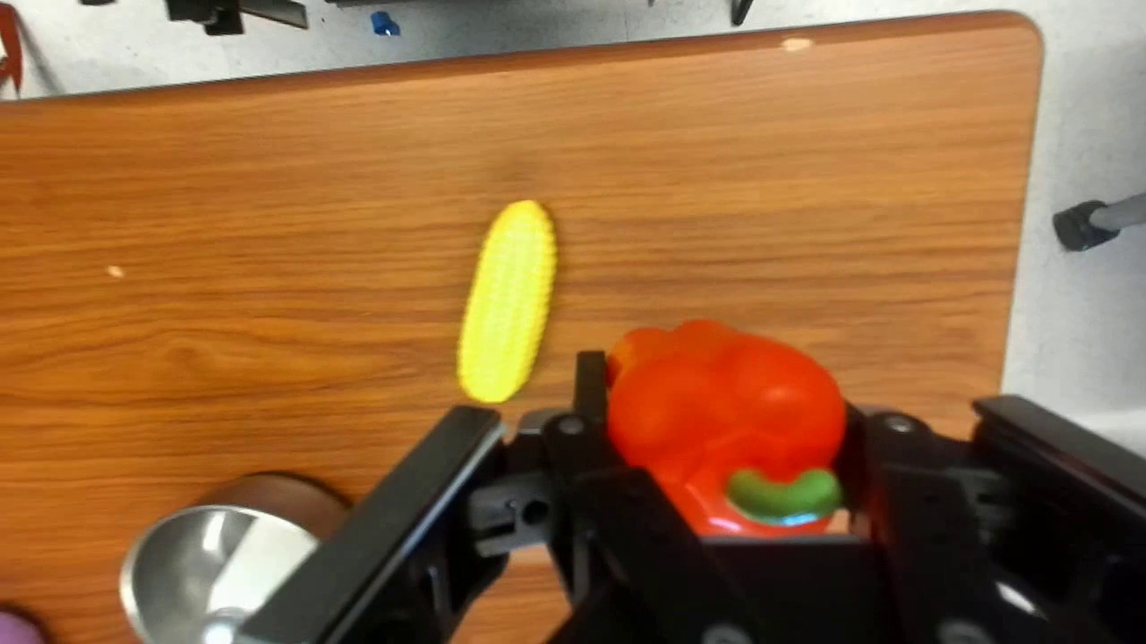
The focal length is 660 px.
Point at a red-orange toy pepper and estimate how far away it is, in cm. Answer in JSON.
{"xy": [725, 402], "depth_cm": 12.5}
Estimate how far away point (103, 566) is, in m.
0.370
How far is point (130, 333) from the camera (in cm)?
31.6
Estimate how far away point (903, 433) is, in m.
0.123
